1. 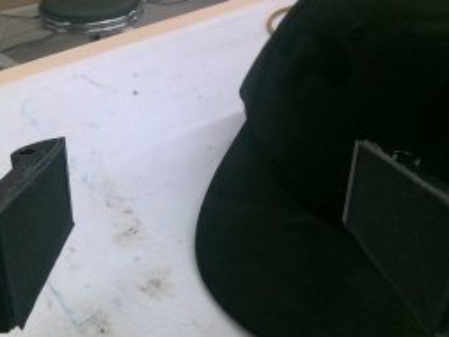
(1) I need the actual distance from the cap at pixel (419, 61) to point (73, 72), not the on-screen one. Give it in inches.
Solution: Around 11.9 in, point to point.
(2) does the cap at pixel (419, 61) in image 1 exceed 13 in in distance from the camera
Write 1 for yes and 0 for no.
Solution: 0
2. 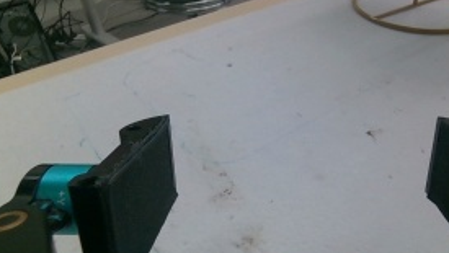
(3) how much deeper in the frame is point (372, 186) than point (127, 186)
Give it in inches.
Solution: 5.7 in.
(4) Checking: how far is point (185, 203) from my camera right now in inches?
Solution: That's 9.1 in.
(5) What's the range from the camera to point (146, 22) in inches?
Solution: The depth is 82.9 in.
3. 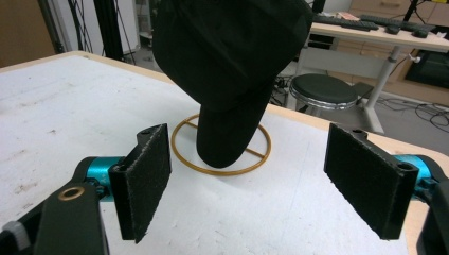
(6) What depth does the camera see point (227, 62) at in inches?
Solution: 8.2 in from the camera.
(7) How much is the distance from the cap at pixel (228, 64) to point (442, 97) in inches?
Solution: Straight line: 104.1 in.
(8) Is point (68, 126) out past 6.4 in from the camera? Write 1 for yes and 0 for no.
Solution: 1
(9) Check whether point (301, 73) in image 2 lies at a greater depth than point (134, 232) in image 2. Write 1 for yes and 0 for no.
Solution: 1
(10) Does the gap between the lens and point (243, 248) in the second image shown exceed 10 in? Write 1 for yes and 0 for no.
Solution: 0
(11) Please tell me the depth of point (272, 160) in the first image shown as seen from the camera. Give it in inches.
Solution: 10.3 in, roughly.
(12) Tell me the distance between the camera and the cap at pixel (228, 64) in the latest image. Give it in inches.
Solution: Close to 8.2 in.
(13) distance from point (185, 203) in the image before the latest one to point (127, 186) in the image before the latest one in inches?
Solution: That's roughly 6.3 in.
